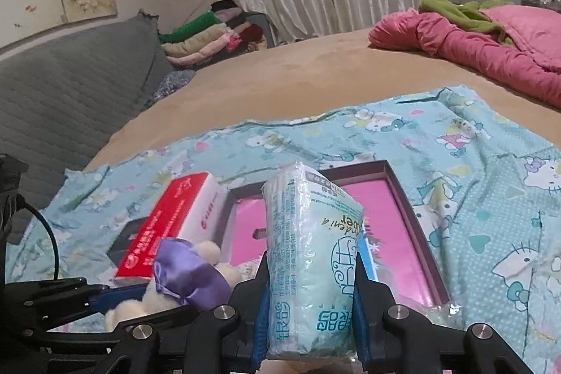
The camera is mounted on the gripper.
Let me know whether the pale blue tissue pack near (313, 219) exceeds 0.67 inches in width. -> yep
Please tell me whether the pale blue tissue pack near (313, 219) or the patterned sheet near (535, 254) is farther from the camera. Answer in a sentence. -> Between the pale blue tissue pack near (313, 219) and the patterned sheet near (535, 254), the object deeper in the scene is the patterned sheet.
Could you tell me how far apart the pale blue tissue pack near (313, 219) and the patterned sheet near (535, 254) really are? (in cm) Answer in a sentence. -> A string stretched from the pale blue tissue pack near (313, 219) to the patterned sheet near (535, 254) would measure 27.4 centimetres.
